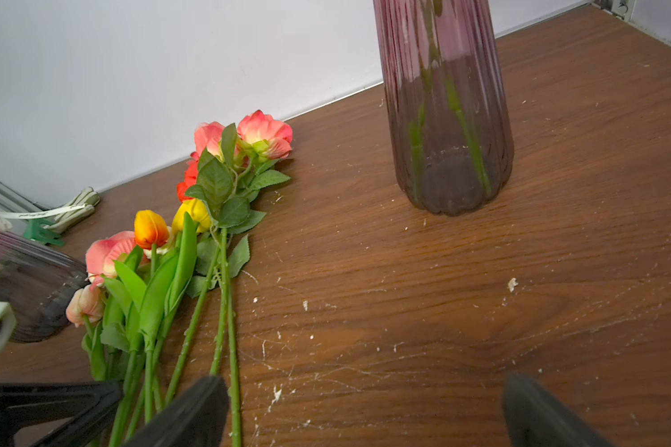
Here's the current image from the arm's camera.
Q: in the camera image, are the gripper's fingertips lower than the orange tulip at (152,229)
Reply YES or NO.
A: YES
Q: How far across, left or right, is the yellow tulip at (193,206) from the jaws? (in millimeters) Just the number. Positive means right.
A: -188
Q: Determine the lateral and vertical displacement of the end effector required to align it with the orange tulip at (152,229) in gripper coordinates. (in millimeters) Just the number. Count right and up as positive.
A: [-231, -77]
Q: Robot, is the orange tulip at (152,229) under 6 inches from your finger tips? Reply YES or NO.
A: NO
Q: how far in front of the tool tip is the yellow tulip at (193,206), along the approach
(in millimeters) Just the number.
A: 269
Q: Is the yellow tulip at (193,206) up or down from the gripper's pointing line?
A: down
